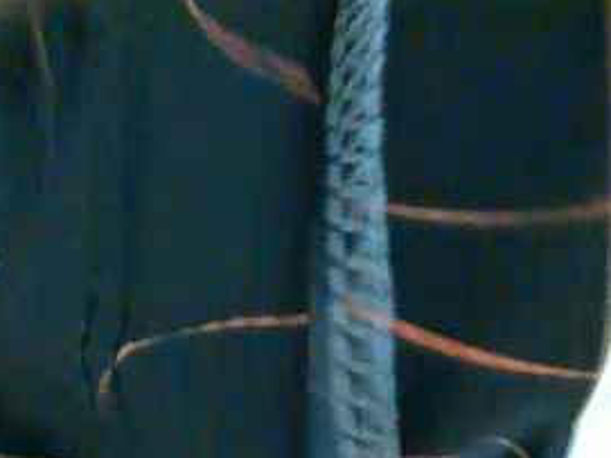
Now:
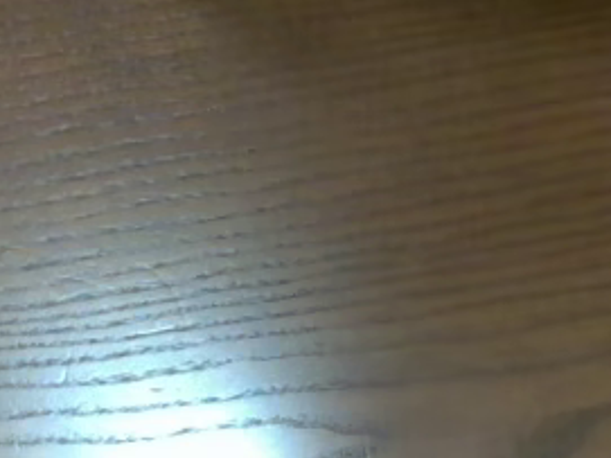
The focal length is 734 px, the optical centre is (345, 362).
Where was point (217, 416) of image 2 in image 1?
out of view
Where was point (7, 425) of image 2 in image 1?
out of view
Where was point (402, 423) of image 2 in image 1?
out of view
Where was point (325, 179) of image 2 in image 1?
out of view
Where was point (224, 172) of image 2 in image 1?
out of view
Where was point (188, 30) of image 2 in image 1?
out of view
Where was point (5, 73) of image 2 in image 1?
out of view
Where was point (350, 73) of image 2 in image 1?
out of view
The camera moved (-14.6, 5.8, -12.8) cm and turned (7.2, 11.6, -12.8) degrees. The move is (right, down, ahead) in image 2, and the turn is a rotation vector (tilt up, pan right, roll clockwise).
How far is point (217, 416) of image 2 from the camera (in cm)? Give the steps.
In image 1: out of view, so can't triangulate
Depth ≈ 22.3 cm
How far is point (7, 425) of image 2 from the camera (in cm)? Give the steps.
In image 1: out of view, so can't triangulate
Depth ≈ 21.6 cm
